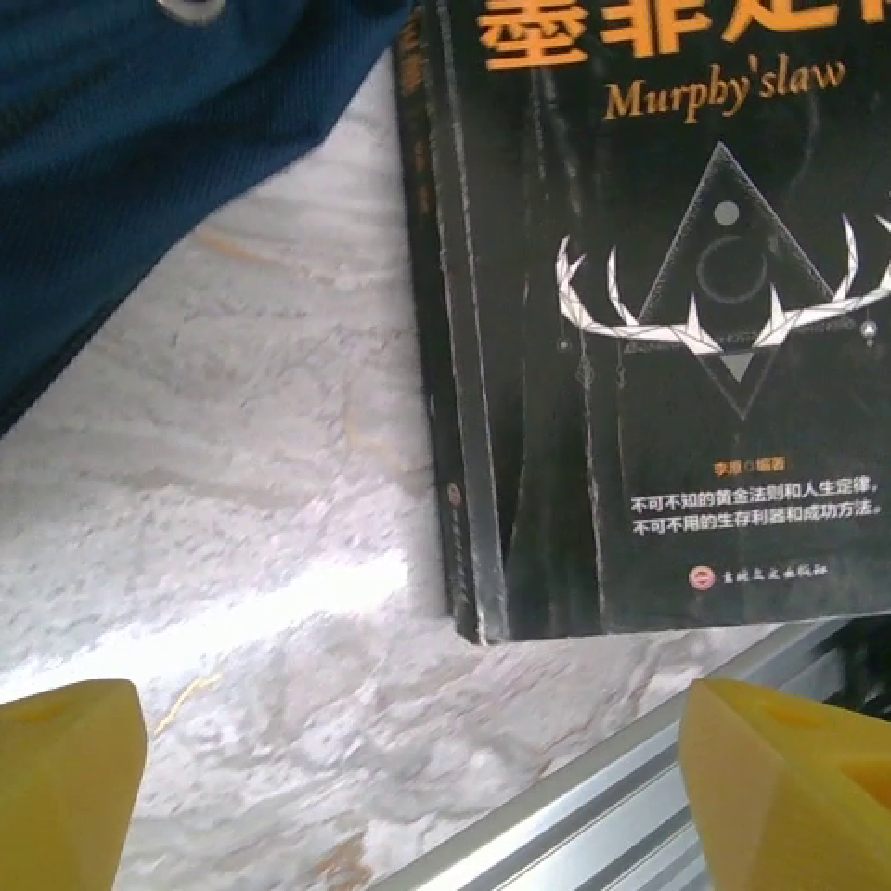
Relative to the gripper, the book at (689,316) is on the right.
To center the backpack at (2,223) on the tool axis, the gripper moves 8 cm left and 5 cm up.
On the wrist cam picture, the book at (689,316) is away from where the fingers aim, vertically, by 2 cm up.
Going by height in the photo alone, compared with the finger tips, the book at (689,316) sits higher.
